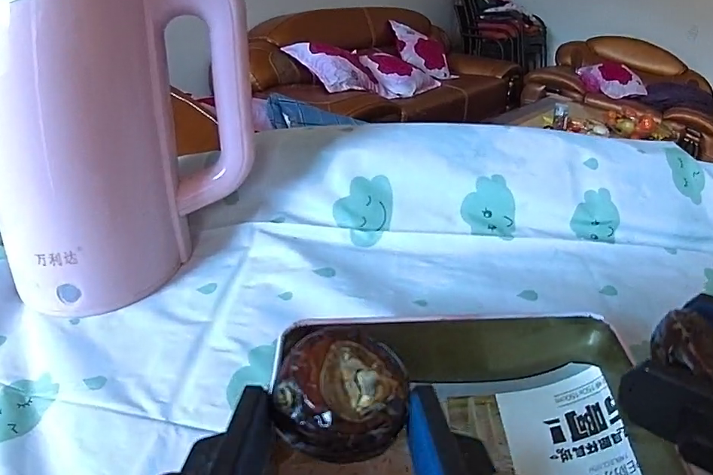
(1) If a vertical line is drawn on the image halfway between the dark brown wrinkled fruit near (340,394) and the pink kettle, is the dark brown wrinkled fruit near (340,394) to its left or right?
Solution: right
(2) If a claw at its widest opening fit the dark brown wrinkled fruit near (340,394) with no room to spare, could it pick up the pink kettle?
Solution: no
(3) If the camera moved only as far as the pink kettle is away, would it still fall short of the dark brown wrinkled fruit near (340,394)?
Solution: no
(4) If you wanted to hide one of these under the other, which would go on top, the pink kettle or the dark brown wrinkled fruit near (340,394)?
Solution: the pink kettle
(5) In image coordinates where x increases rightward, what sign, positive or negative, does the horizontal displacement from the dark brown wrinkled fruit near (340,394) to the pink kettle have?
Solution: negative
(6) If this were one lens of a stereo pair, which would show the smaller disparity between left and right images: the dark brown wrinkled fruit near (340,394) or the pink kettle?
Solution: the pink kettle
